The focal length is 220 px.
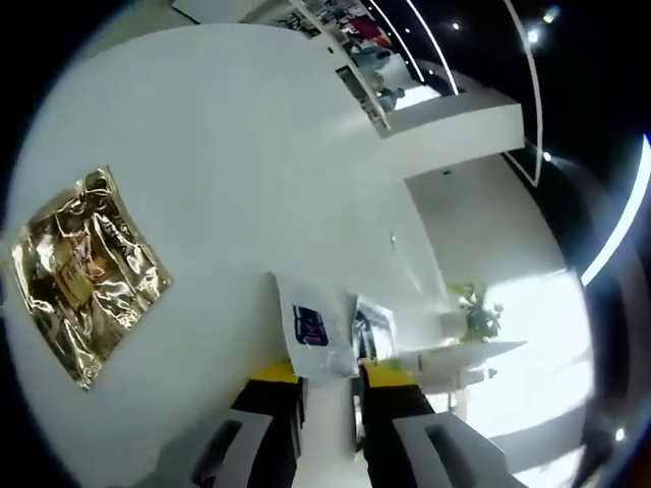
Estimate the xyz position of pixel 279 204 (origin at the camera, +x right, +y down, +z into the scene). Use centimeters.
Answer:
(-4.2, -4.5, 15.2)

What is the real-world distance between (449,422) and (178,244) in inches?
5.22

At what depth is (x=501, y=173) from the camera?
236.4cm

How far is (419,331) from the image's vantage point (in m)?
0.456

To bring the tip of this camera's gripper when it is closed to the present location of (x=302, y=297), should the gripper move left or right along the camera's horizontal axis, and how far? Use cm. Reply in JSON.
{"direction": "left", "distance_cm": 2.1}

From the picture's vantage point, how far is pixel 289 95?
0.204 meters

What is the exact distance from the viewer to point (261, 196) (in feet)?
0.451

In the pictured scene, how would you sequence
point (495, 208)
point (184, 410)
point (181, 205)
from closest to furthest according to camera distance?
point (184, 410), point (181, 205), point (495, 208)

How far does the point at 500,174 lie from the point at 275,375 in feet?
12.256

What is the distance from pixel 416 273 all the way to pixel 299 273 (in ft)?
1.569

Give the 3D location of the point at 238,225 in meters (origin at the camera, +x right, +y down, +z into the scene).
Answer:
(-0.057, -0.024, 0.116)

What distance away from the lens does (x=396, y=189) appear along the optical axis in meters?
0.636

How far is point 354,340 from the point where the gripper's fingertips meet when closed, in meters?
0.068

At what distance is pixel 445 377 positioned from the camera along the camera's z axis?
203 mm

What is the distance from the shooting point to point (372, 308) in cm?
24.2

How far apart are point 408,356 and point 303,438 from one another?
180 mm

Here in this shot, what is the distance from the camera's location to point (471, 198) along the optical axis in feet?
8.297

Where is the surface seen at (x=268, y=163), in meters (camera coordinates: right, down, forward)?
(-0.053, -0.080, 0.149)

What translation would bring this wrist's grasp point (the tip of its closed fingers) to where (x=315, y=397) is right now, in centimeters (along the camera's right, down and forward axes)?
(-1.1, 4.3, 0.8)

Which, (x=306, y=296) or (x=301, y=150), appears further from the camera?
(x=301, y=150)

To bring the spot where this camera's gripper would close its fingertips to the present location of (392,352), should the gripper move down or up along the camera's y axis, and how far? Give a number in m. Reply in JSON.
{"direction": "down", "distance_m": 0.062}

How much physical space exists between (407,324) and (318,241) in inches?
10.51

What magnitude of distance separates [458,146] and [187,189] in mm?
2844

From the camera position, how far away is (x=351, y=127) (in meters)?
0.409

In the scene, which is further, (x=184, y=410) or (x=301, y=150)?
(x=301, y=150)

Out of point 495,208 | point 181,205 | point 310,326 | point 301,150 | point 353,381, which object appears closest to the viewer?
point 181,205

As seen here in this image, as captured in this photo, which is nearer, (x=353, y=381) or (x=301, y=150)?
(x=353, y=381)
